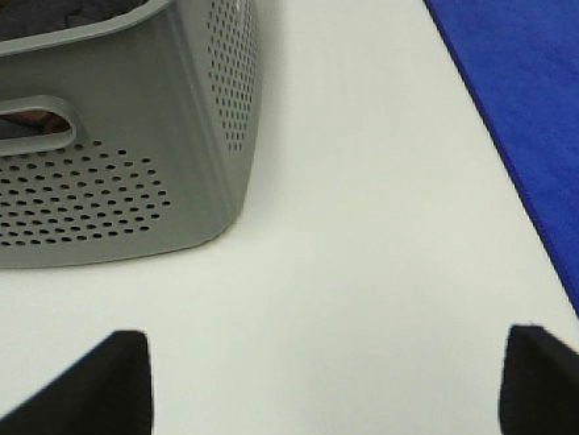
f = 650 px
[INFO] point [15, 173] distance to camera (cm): 38.9
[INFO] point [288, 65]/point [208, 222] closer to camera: point [208, 222]
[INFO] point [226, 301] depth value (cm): 43.6
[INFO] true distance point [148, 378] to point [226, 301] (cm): 31.7
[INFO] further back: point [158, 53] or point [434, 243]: point [434, 243]
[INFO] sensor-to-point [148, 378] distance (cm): 12.1
